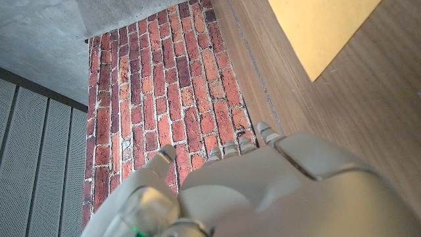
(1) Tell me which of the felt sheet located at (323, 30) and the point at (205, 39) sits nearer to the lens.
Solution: The felt sheet located at (323, 30)
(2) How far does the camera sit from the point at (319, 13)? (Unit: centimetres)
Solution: Roughly 15 cm
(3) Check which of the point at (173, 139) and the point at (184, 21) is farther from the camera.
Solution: The point at (184, 21)
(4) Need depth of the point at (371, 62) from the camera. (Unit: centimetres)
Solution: Roughly 11 cm
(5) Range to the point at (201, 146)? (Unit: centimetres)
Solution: Roughly 62 cm
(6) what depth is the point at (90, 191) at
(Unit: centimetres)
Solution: Roughly 66 cm
